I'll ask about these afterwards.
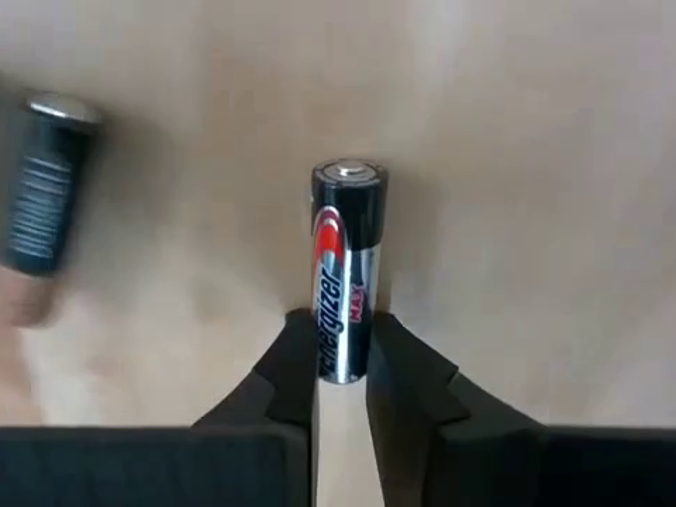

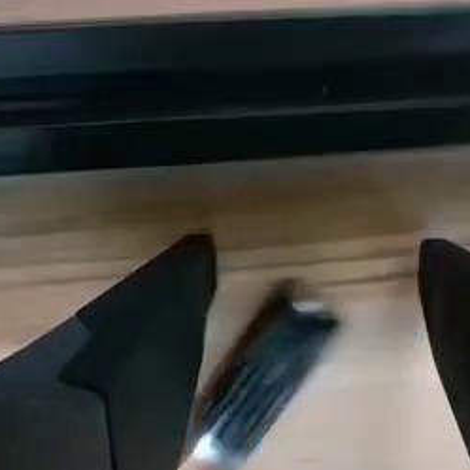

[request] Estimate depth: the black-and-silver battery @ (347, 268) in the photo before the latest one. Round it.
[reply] Around 9 centimetres.
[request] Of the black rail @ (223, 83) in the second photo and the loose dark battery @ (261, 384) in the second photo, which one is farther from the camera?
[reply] The loose dark battery.
